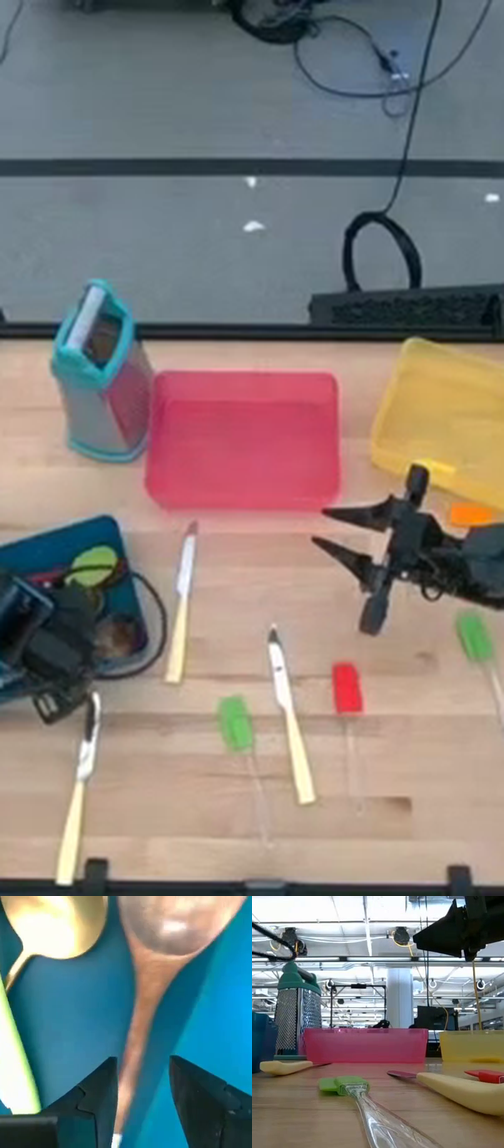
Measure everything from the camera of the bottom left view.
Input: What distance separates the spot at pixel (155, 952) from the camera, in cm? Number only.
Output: 11.3
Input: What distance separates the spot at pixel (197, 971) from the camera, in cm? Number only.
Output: 12.0
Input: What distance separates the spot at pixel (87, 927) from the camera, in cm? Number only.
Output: 11.3
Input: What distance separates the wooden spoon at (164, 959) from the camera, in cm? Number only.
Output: 11.4
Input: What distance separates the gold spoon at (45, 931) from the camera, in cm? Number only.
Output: 11.4
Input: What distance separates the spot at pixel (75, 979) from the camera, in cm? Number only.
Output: 12.3
